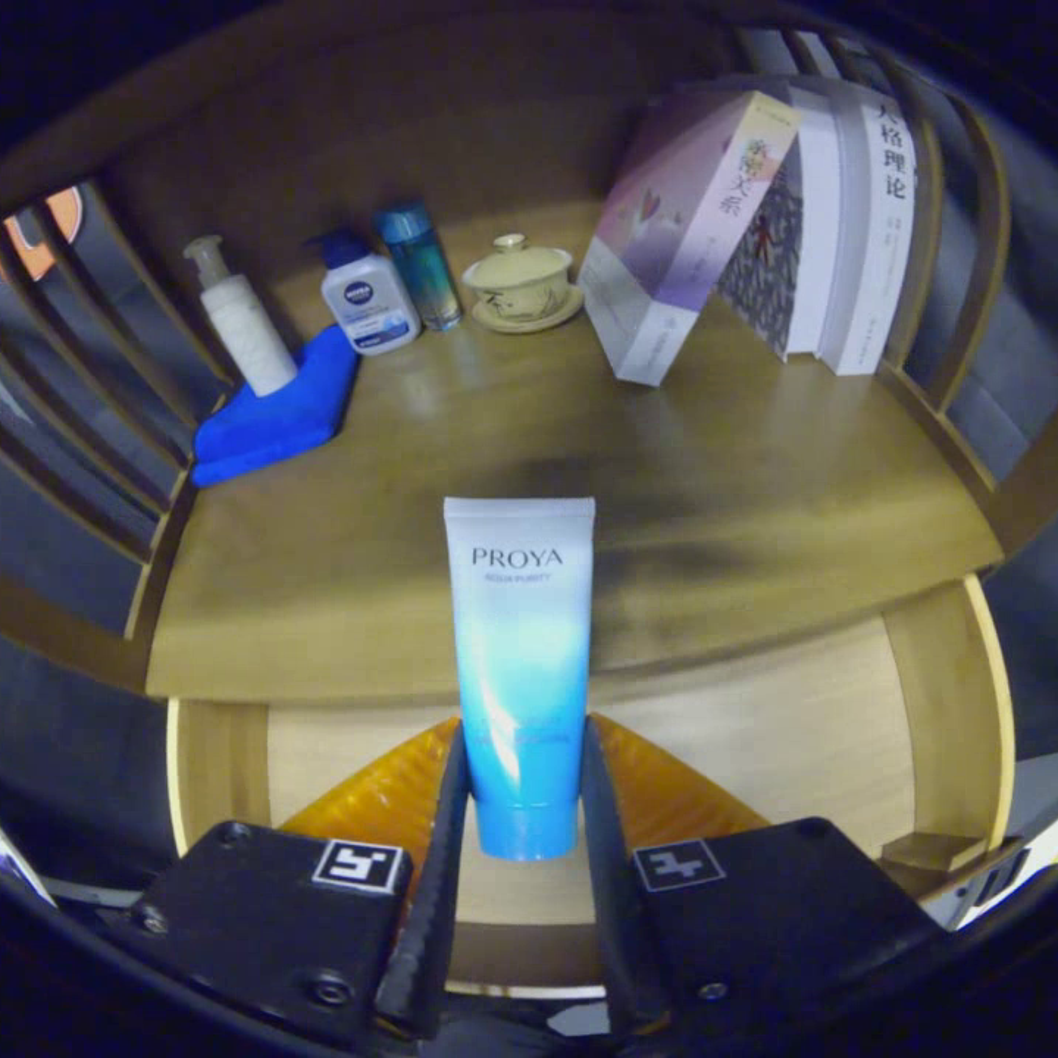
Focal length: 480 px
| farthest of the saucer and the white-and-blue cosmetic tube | The saucer. |
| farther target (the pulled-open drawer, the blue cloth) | The blue cloth. |
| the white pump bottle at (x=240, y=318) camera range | 291 mm. |
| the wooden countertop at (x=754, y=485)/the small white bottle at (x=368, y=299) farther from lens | The small white bottle. |
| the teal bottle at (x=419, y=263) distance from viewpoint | 311 mm. |
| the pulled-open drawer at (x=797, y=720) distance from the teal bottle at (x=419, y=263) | 472 mm. |
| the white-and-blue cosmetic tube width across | 35 mm. |
